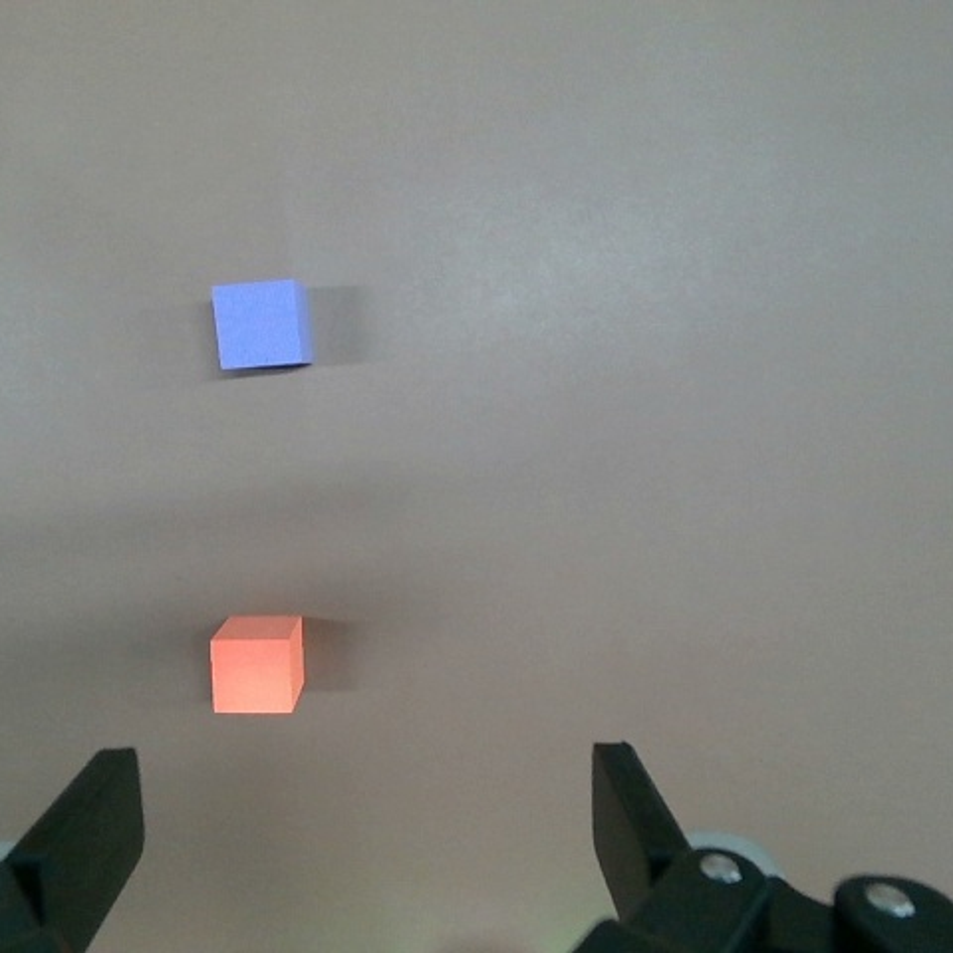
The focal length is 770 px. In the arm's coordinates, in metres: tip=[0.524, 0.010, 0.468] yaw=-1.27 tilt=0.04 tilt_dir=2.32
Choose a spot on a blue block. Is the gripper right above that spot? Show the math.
Blue block: pixel (261, 316)
Going straight down, the gripper lands at: (420, 476)
Gap right in the picture ≈ -0.112 m
Gap up in the picture ≈ 0.125 m
Picture right, in the arm's axes = (cos(yaw), sin(yaw)) = (cos(-1.27), sin(-1.27)) = (0.296, -0.955)
Picture up, in the arm's axes = (-sin(yaw), cos(yaw)) = (0.955, 0.296)
Move = gap right * picture right + gap up * picture up = -0.112 * (0.296, -0.955) + 0.125 * (0.955, 0.296) = (0.086, 0.144) m
Target = tip + move = (0.524, 0.010) + (0.086, 0.144) = (0.610, 0.154) m
Distance to move = sqrt(0.086^2 + 0.144^2) = 0.168 m
Lined up (within 0.02 m)? 0.168 >= 0.02, so no
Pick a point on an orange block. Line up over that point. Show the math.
Orange block: pixel (257, 650)
Going straight down, the gripper lands at: (420, 476)
Gap right in the picture ≈ -0.125 m
Gap up in the picture ≈ -0.126 m
Picture right, in the arm's axes = (cos(yaw), sin(yaw)) = (cos(-1.27), sin(-1.27)) = (0.296, -0.955)
Picture up, in the arm's axes = (-sin(yaw), cos(yaw)) = (0.955, 0.296)
Move = gap right * picture right + gap up * picture up = -0.125 * (0.296, -0.955) + (-0.126) * (0.955, 0.296) = (-0.157, 0.082) m
Target = tip + move = (0.524, 0.010) + (-0.157, 0.082) = (0.367, 0.092) m
Distance to move = sqrt((-0.157)^2 + 0.082^2) = 0.177 m
Lined up before moving (within 0.02 m)? 0.177 >= 0.02, so no
